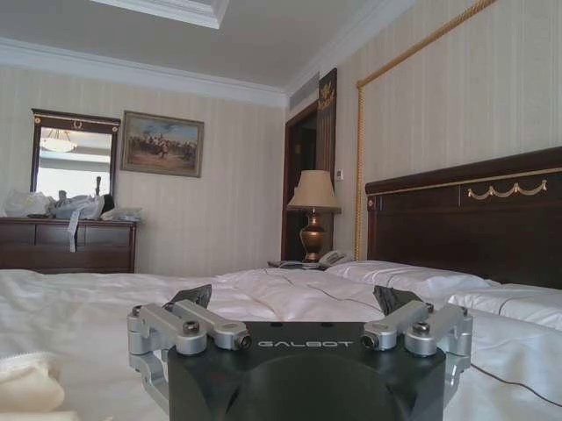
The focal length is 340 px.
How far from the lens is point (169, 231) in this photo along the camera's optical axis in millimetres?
3616

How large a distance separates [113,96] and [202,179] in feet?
3.964

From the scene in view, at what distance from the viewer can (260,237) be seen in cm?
396.0

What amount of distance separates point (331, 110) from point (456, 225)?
1.688m

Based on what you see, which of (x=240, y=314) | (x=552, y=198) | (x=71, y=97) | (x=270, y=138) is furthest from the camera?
(x=270, y=138)

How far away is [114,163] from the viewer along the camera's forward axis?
340.8 centimetres

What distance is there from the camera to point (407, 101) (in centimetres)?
211.8

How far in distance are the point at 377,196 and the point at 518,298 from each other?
132.2 cm

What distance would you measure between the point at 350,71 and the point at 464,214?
5.423 feet

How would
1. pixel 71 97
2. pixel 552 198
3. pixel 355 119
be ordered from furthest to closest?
pixel 71 97, pixel 355 119, pixel 552 198

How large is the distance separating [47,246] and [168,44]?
2059 mm

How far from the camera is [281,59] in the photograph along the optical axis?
3.364m

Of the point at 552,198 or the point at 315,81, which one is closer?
the point at 552,198

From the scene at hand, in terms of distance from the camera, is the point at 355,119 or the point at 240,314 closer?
the point at 240,314

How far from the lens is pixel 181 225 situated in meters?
3.662

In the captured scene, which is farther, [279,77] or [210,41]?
[279,77]

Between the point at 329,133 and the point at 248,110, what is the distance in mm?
1320

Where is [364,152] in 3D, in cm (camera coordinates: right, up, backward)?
(65.0, 45.6, -254.0)

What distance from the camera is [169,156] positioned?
11.909 ft

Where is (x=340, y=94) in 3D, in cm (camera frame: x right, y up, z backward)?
(54.0, 102.1, -292.5)

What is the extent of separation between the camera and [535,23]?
4.654ft

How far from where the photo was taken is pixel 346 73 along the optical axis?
112.03 inches

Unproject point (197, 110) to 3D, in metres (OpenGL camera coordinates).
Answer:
(-0.876, 1.139, -3.760)
